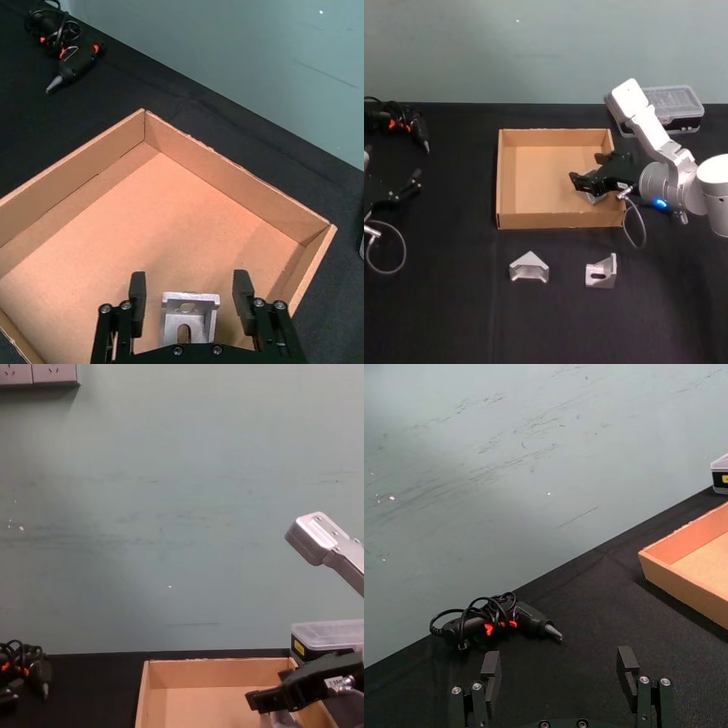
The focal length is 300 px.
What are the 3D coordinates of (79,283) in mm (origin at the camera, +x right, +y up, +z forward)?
(-76, -75, 216)

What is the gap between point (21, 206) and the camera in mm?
222

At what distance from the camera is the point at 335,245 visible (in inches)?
10.66

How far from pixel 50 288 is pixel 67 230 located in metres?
0.048

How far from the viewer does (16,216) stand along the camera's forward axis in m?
0.222

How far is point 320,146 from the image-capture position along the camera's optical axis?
64.3cm

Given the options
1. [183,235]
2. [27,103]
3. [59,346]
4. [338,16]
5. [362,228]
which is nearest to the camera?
[59,346]

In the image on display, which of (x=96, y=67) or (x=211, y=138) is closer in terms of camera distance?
(x=211, y=138)

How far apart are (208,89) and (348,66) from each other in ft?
0.969

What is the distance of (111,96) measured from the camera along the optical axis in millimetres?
364

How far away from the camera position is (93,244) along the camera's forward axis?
23.7cm

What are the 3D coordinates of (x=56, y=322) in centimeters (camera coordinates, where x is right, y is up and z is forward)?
(-8.5, -9.6, 19.8)

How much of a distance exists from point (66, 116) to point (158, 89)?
0.121m

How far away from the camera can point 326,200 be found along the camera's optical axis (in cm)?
30.2

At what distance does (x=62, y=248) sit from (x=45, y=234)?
20mm

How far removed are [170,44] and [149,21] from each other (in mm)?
81

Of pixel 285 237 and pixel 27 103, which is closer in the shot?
pixel 285 237

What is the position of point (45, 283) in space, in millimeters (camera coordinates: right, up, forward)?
(-100, -74, 213)

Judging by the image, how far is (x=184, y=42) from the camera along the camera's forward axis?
0.712m

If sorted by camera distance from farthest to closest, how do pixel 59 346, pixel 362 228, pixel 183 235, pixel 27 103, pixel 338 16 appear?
1. pixel 338 16
2. pixel 27 103
3. pixel 362 228
4. pixel 183 235
5. pixel 59 346

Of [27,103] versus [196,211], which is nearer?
[196,211]

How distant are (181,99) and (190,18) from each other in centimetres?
39.1

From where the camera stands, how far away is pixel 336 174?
326mm
